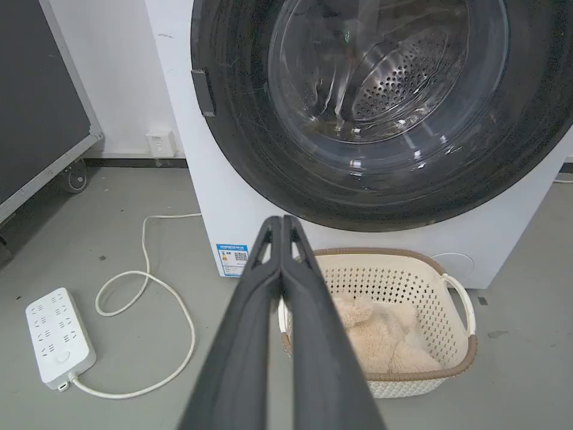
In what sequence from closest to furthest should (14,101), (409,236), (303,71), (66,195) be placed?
(303,71), (409,236), (14,101), (66,195)

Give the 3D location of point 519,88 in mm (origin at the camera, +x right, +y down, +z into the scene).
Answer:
(295, -160, 352)

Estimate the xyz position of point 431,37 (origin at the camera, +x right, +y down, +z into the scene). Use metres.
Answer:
(0.196, -0.240, 0.380)

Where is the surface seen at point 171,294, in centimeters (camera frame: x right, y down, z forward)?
(-27.7, 19.2, 71.1)

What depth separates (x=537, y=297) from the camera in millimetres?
648

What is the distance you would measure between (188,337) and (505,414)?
0.61m

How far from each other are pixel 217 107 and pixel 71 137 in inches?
34.23

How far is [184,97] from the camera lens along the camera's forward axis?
428 mm

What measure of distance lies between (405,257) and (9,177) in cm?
102.9

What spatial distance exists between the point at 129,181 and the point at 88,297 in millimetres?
545

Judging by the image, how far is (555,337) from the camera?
1.886 ft

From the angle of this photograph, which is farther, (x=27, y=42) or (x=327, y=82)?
(x=27, y=42)

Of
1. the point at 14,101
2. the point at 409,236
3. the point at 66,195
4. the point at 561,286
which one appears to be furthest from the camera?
the point at 66,195

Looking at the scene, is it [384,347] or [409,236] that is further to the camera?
[409,236]

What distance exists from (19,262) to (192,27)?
0.90 meters

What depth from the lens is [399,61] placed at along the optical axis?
409 millimetres

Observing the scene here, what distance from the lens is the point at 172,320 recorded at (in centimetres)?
65.8

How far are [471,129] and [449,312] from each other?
305 millimetres

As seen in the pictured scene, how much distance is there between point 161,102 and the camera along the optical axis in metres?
1.02

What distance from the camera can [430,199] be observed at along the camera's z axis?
0.45m

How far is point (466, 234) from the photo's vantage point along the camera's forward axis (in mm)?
539

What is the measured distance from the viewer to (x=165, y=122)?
107.4 cm

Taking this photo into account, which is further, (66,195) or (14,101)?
(66,195)
